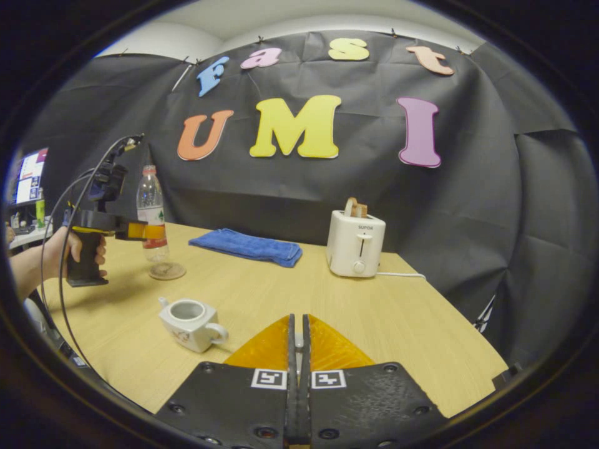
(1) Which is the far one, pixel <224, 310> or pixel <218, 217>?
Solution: Pixel <218, 217>
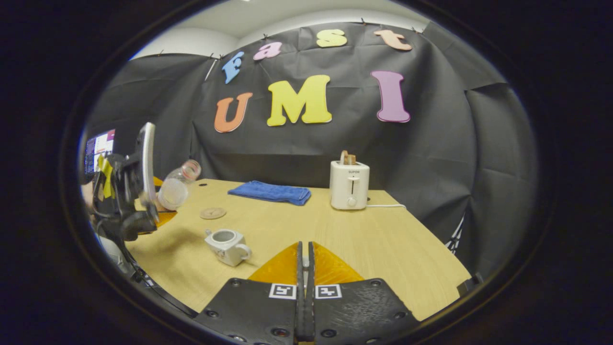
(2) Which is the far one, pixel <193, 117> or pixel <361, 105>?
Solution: Pixel <193, 117>
